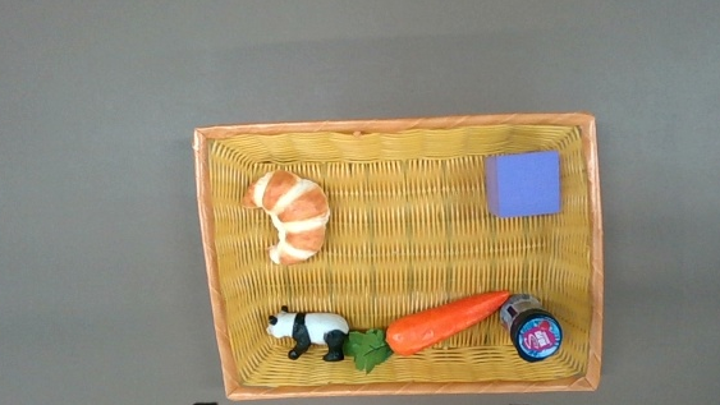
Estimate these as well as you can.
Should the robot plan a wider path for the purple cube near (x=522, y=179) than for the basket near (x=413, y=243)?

no

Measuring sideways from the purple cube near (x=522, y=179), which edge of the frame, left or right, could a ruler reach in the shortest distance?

right

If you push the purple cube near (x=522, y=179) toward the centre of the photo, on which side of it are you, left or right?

right

